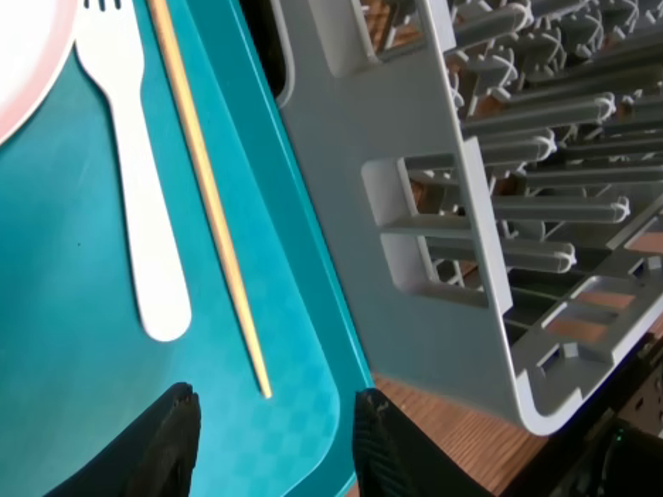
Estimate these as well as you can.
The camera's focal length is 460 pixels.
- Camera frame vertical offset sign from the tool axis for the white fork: up
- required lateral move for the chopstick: left
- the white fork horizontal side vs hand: left
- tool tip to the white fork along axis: 0.125 metres
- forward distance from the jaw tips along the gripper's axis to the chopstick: 0.140 metres
